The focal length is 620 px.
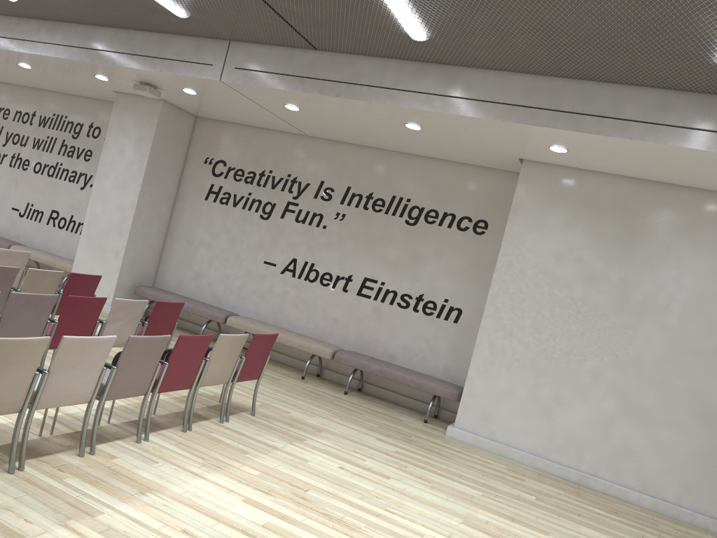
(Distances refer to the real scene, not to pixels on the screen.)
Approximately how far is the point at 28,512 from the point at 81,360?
98 centimetres

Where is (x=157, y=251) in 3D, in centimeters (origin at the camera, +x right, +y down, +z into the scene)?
(-341, -30, 1052)

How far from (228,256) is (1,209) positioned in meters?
5.48

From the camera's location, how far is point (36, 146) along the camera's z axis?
12.0 m

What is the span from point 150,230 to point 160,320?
4.11m

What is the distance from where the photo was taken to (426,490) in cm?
546

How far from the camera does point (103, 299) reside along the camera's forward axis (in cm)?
574

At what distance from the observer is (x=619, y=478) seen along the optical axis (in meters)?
6.86

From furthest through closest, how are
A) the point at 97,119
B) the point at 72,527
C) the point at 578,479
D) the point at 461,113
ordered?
the point at 97,119
the point at 578,479
the point at 461,113
the point at 72,527

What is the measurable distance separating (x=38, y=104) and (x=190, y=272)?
5.06 m

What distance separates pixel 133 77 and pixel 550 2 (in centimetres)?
616

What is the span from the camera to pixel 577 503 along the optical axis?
6236 millimetres

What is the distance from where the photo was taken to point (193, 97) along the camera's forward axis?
9.00 metres

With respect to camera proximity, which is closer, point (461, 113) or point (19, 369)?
point (19, 369)

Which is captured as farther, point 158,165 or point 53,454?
point 158,165

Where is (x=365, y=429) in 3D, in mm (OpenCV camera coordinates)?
(75, 1789, 6969)

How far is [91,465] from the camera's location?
13.9ft

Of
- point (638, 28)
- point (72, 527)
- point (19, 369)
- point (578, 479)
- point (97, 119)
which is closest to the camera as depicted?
point (72, 527)

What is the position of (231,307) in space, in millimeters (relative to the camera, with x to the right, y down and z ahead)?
(-2045, 605, 9994)

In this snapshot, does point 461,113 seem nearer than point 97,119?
Yes

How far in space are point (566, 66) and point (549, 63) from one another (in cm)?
15

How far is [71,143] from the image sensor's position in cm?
1167

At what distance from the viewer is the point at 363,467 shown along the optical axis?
5638 millimetres
